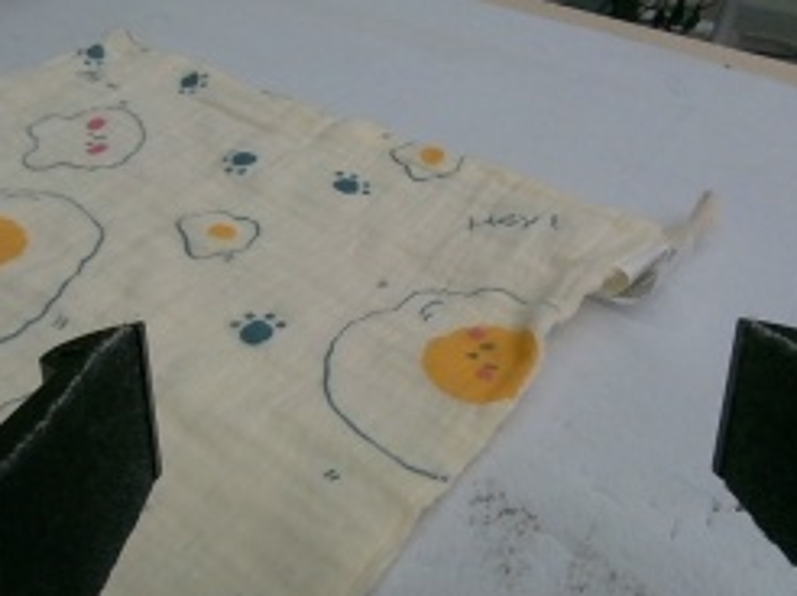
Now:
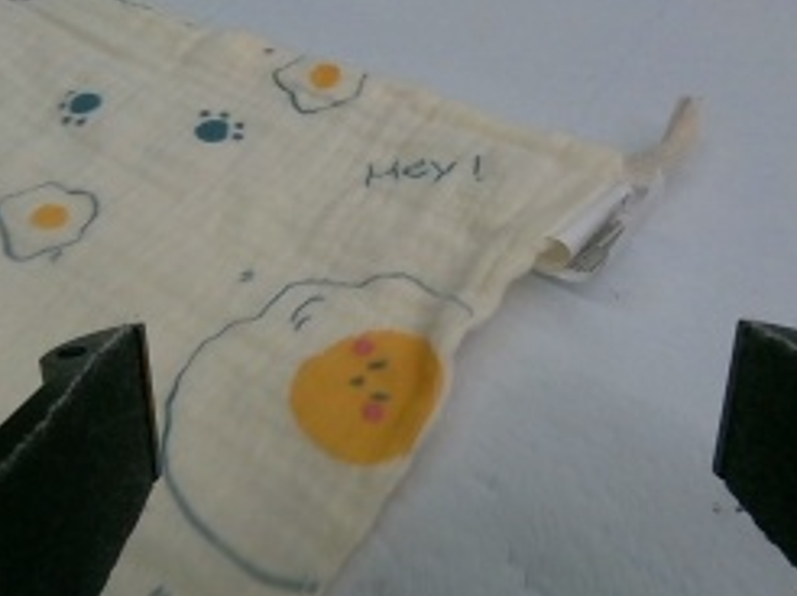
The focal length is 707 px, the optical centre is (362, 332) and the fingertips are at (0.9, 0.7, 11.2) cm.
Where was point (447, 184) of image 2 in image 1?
[532, 231]
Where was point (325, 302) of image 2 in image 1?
[444, 305]
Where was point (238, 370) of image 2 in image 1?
[379, 341]
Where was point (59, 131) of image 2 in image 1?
[224, 177]
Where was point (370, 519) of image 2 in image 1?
[485, 440]
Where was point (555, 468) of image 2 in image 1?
[617, 418]
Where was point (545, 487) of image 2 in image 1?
[610, 429]
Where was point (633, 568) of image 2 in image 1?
[673, 482]
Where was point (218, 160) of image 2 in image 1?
[353, 206]
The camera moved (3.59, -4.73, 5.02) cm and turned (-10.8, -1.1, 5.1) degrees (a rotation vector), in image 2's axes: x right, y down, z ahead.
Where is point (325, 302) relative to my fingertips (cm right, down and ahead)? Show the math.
Match in image 1: (444, 305)
Lens distortion: small
With the camera's turn undone = (444, 305) rotated by (10.8, 1.1, -5.1) degrees = (451, 161)
Parallax in y = 161 - 302 = -141 px
Pixels from centre = 161 - 332 = -171 px
Depth = (focal length * move down - pixels from centre * move ahead) / parallax = (707 * (-4.73) - (-171) * 5.02) / (-141) = (-3344.11 - (-858.42)) / (-141) = -2485.69 / (-141) = 17.6 cm
Right of the camera = (x - centre x) * depth / focal length = (325 - 362) * 17.6 / 707 = -0.9 cm
Down from the camera = (y - centre y) * depth / focal length = (302 - 332) * 17.6 / 707 = -0.7 cm
Offset = (right, down, depth) - fingertips = (-0.9, -0.7, 17.6) - (0.9, 0.7, 11.2) = (-1.8, -1.4, 6.4) cm
Between the fingers? no
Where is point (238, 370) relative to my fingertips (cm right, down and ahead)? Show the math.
Match in image 1: (379, 341)
Lens distortion: small
With the camera's turn undone = (379, 341) rotated by (10.8, 1.1, -5.1) degrees = (388, 204)
Parallax in y = 204 - 370 = -166 px
Pixels from centre = 204 - 332 = -128 px
Depth = (focal length * move down - pixels from centre * move ahead) / parallax = (707 * (-4.73) - (-128) * 5.02) / (-166) = (-3344.11 - (-642.56)) / (-166) = -2701.55 / (-166) = 16.3 cm
Right of the camera = (x - centre x) * depth / focal length = (238 - 362) * 16.3 / 707 = -2.9 cm
Down from the camera = (y - centre y) * depth / focal length = (370 - 332) * 16.3 / 707 = 0.9 cm
Offset = (right, down, depth) - fingertips = (-2.9, 0.9, 16.3) - (0.9, 0.7, 11.2) = (-3.8, 0.2, 5.1) cm
Between the fingers? no
